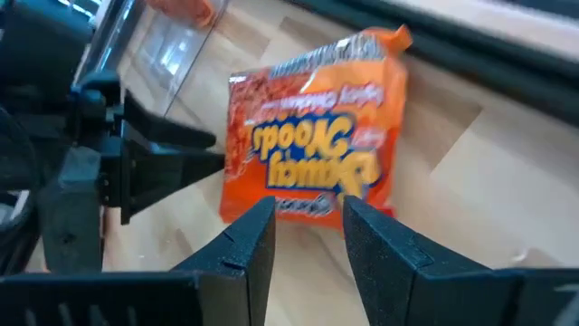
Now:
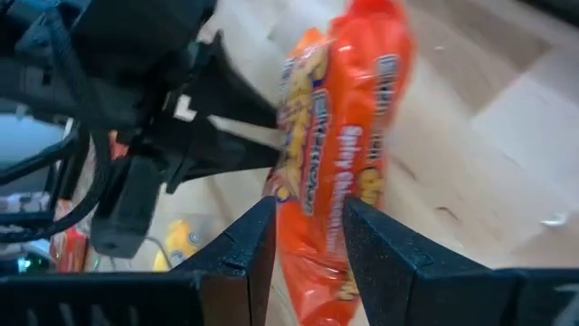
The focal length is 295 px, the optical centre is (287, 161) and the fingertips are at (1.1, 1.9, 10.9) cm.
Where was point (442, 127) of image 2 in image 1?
[407, 182]
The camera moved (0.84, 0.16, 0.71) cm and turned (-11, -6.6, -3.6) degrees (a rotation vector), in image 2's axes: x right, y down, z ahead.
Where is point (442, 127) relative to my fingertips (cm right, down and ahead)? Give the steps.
Match in image 1: (407, 182)
Lens distortion: small
Corrected for the turn = (407, 182) rotated by (11, 6.6, 3.6) degrees = (449, 134)
Parallax in x = 449 - 442 = 7 px, too small to triangulate
Depth by eye: about 15.2 cm
Right of the camera = (x - centre x) * depth / focal length = (442 - 287) * 15.2 / 295 = 8.0 cm
Down from the camera = (y - centre y) * depth / focal length = (127 - 161) * 15.2 / 295 = -1.8 cm
Offset = (right, down, depth) - fingertips = (8.0, -1.8, 15.2) - (1.1, 1.9, 10.9) = (6.9, -3.7, 4.3) cm
Would the fingertips close on that exact spot? no
